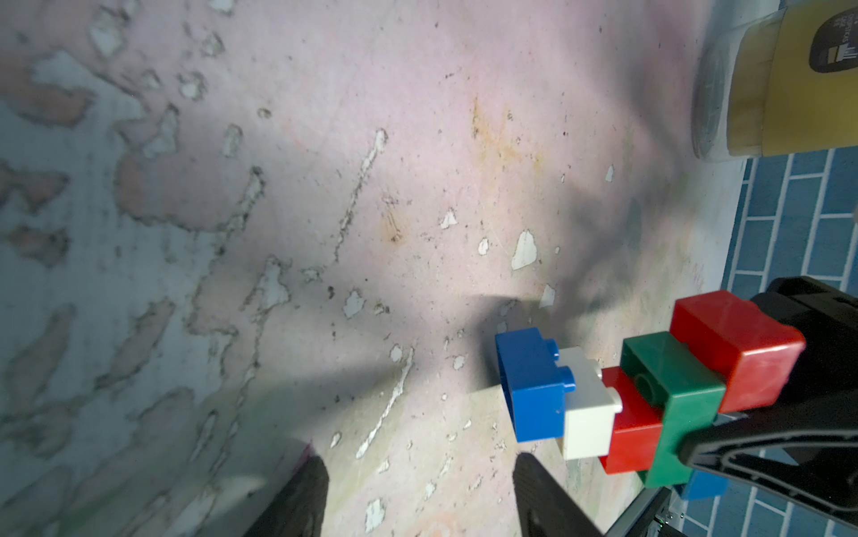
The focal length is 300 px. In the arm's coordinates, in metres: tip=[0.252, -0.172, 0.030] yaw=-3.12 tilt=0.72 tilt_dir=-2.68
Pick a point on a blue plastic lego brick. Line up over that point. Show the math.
Blue plastic lego brick: at (537, 383)
Going straight down, the gripper lands at: (386, 427)
Gap right in the picture ~ 0.045 m
Gap up in the picture ~ 0.014 m
Picture right, in the arm's axes = (cos(yaw), sin(yaw)) = (cos(-3.12), sin(-3.12)) = (-1.000, -0.022)
Picture up, in the arm's axes = (-sin(yaw), cos(yaw)) = (0.022, -1.000)
Move = gap right * picture right + gap up * picture up = 0.045 * (-1.000, -0.022) + 0.014 * (0.022, -1.000) = (-0.045, -0.015) m
Target = tip + move = (0.252, -0.172) + (-0.045, -0.015) = (0.207, -0.187) m
Length of the move = sqrt((-0.045)**2 + (-0.015)**2) = 0.047 m
Lined up already (within 0.02 m)? 0.047 >= 0.02, so no
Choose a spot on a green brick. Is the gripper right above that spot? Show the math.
Green brick: at (677, 385)
Going straight down, the gripper lands at: (386, 427)
Gap right in the picture ~ 0.097 m
Gap up in the picture ~ 0.009 m
Picture right, in the arm's axes = (cos(yaw), sin(yaw)) = (cos(-3.12), sin(-3.12)) = (-1.000, -0.022)
Picture up, in the arm's axes = (-sin(yaw), cos(yaw)) = (0.022, -1.000)
Move = gap right * picture right + gap up * picture up = 0.097 * (-1.000, -0.022) + 0.009 * (0.022, -1.000) = (-0.097, -0.011) m
Target = tip + move = (0.252, -0.172) + (-0.097, -0.011) = (0.155, -0.183) m
Length of the move = sqrt((-0.097)**2 + (-0.011)**2) = 0.098 m
Lined up (within 0.02 m)? 0.098 >= 0.02, so no
